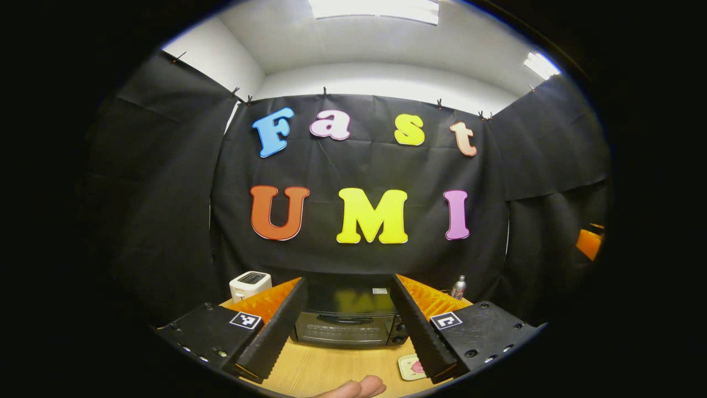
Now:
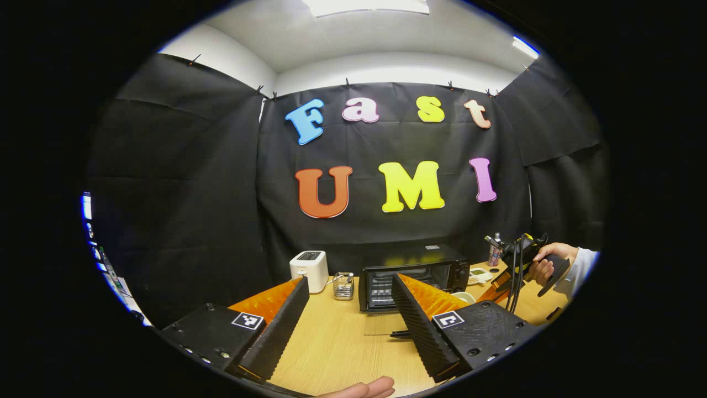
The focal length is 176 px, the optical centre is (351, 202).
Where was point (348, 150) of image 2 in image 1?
[309, 169]
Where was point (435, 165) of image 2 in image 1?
[403, 195]
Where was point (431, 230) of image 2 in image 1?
[389, 266]
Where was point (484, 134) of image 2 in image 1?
[467, 163]
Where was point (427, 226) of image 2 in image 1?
[385, 261]
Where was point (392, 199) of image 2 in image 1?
[349, 229]
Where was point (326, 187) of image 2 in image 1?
[280, 207]
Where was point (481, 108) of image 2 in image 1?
[469, 132]
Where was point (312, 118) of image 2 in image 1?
[278, 129]
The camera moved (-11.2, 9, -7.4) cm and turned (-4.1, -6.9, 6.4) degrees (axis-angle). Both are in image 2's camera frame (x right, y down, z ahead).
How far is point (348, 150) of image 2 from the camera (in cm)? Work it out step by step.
Match in image 1: (309, 169)
Lens distortion: too large to triangulate
Depth: about 91.1 cm
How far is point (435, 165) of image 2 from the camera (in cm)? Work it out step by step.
Match in image 1: (403, 195)
Lens distortion: too large to triangulate
Depth: about 84.1 cm
